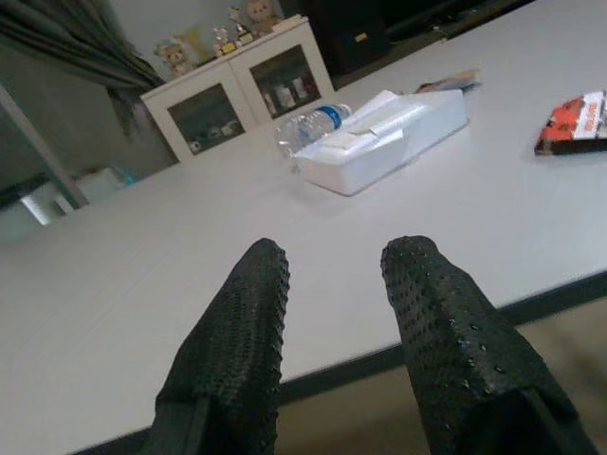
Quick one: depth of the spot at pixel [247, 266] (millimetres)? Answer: 84 mm
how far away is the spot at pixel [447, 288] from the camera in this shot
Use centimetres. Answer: 7.1 cm
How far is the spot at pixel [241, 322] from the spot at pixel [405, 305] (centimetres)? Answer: 3.8 cm
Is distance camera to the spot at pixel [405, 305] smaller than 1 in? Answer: no
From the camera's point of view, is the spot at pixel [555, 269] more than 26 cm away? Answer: no
